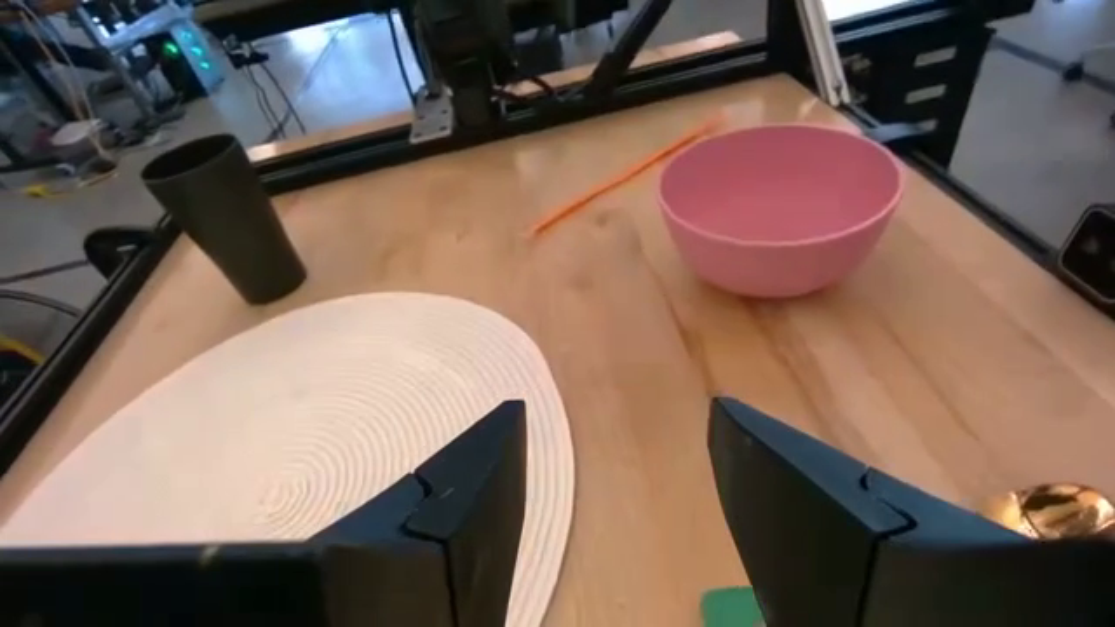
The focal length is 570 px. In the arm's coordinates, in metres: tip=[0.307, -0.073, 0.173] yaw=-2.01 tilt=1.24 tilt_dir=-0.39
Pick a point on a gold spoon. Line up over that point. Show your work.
Gold spoon: at (1051, 511)
Going straight down, the gripper lands: below the picture
Error right in the picture ≈ 0.180 m
Error up in the picture ≈ 0.064 m
Picture right, in the arm's axes = (cos(yaw), sin(yaw)) = (cos(-2.01), sin(-2.01)) = (-0.425, -0.905)
Picture up, in the arm's axes = (-sin(yaw), cos(yaw)) = (0.905, -0.425)
Move = error right × picture right + error up × picture up = 0.180 × (-0.425, -0.905) + 0.064 × (0.905, -0.425) = (-0.019, -0.190) m
Target = tip + move = (0.307, -0.073) + (-0.019, -0.190) = (0.288, -0.263) m
Length of the move = √((-0.019)² + (-0.190)²) = 0.191 m
Lined up to begin with (within 0.02 m)? 0.191 ≥ 0.02, so no
